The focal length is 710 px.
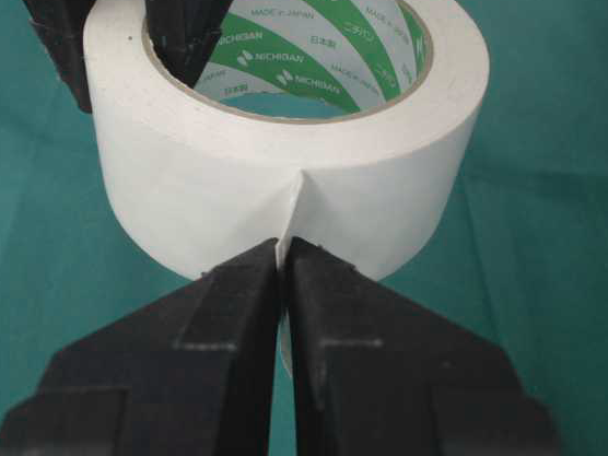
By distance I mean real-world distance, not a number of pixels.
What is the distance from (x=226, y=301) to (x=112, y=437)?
3.6 centimetres

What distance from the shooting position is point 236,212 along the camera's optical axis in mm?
138

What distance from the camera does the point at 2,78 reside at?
0.422m

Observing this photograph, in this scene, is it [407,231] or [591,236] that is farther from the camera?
[591,236]

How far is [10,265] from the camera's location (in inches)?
13.29

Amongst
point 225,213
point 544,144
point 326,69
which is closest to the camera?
point 225,213

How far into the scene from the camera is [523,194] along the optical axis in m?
0.415

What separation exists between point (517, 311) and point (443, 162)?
234mm

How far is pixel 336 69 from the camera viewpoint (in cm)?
20.2

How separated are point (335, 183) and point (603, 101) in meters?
0.410

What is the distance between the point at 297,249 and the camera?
139 mm

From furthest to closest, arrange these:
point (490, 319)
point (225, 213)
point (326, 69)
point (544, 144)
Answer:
point (544, 144)
point (490, 319)
point (326, 69)
point (225, 213)

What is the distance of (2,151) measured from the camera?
1.260 feet

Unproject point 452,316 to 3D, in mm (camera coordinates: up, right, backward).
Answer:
(-44, 73, -352)

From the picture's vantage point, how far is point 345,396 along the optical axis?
0.079 m

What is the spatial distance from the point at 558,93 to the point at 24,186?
13.54 inches

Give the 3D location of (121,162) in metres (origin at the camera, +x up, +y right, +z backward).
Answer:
(0.014, -0.038, -0.147)

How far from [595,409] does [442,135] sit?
241mm

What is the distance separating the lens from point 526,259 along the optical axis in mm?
383

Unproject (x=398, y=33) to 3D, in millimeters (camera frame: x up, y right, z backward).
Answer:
(48, 23, -177)

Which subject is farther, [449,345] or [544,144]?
[544,144]

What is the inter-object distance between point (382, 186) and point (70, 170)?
11.11 inches
